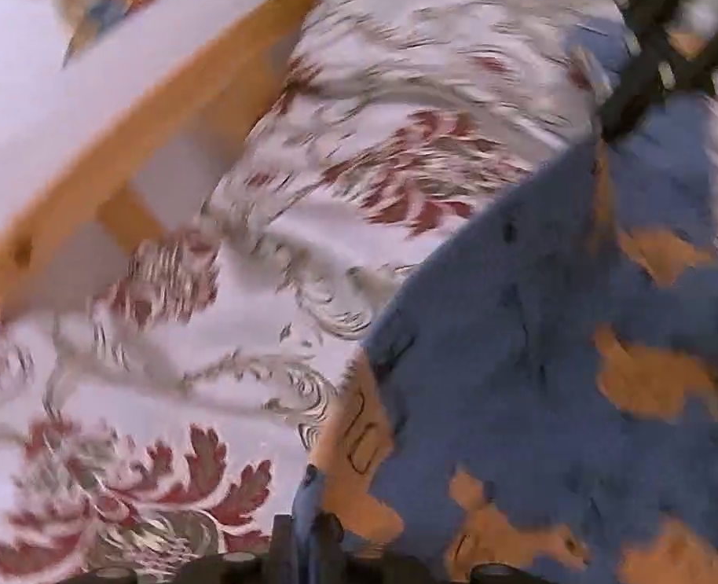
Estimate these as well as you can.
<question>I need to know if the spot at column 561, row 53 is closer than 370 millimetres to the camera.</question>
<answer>nope</answer>
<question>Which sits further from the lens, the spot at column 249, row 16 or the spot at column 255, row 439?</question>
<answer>the spot at column 249, row 16</answer>
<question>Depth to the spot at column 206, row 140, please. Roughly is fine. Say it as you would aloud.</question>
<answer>seven hundred twenty-four millimetres</answer>
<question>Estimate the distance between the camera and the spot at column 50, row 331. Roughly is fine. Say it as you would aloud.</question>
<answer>four hundred twenty-six millimetres</answer>
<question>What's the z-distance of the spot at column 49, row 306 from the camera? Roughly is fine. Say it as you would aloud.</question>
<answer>five hundred forty-four millimetres</answer>
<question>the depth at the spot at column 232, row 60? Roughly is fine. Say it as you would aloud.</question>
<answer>seven hundred forty-three millimetres</answer>
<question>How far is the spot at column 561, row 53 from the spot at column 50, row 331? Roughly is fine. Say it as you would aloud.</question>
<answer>five hundred fifty-one millimetres</answer>
